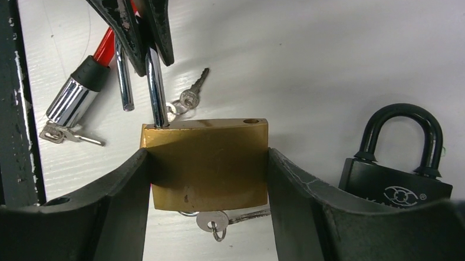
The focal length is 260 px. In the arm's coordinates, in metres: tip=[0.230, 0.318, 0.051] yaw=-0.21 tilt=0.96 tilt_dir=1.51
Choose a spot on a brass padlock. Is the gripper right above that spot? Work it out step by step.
Brass padlock: pixel (207, 165)
Going straight down, the gripper lands at: (211, 153)
Error right in the image ≈ 0.002 m
Error up in the image ≈ -0.006 m
Image right, in the arm's axes = (cos(yaw), sin(yaw)) = (cos(-0.21), sin(-0.21)) = (0.978, -0.208)
Image up, in the arm's axes = (-sin(yaw), cos(yaw)) = (0.208, 0.978)
Move = error right * image right + error up * image up = 0.002 * (0.978, -0.208) + (-0.006) * (0.208, 0.978) = (0.001, -0.006) m
Goal = tip + move = (0.230, 0.318) + (0.001, -0.006) = (0.231, 0.312) m
Distance to move = sqrt(0.001^2 + (-0.006)^2) = 0.006 m
Lined up (within 0.02 m)? 0.006 < 0.02, so yes
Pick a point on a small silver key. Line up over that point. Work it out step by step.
Small silver key: pixel (212, 220)
Going straight down, the gripper lands at: (211, 153)
Error right in the image ≈ -0.007 m
Error up in the image ≈ -0.050 m
Image right, in the arm's axes = (cos(yaw), sin(yaw)) = (cos(-0.21), sin(-0.21)) = (0.978, -0.208)
Image up, in the arm's axes = (-sin(yaw), cos(yaw)) = (0.208, 0.978)
Move = error right * image right + error up * image up = -0.007 * (0.978, -0.208) + (-0.050) * (0.208, 0.978) = (-0.017, -0.047) m
Goal = tip + move = (0.230, 0.318) + (-0.017, -0.047) = (0.213, 0.271) m
Distance to move = sqrt((-0.017)^2 + (-0.047)^2) = 0.050 m
Lined up before moving (within 0.02 m)? 0.050 >= 0.02, so no
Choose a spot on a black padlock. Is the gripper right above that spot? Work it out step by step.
Black padlock: pixel (398, 177)
Going straight down, the gripper lands at: (211, 153)
Error right in the image ≈ 0.104 m
Error up in the image ≈ -0.014 m
Image right, in the arm's axes = (cos(yaw), sin(yaw)) = (cos(-0.21), sin(-0.21)) = (0.978, -0.208)
Image up, in the arm's axes = (-sin(yaw), cos(yaw)) = (0.208, 0.978)
Move = error right * image right + error up * image up = 0.104 * (0.978, -0.208) + (-0.014) * (0.208, 0.978) = (0.099, -0.035) m
Goal = tip + move = (0.230, 0.318) + (0.099, -0.035) = (0.329, 0.283) m
Distance to move = sqrt(0.099^2 + (-0.035)^2) = 0.105 m
Lined up (within 0.02 m)? 0.105 >= 0.02, so no
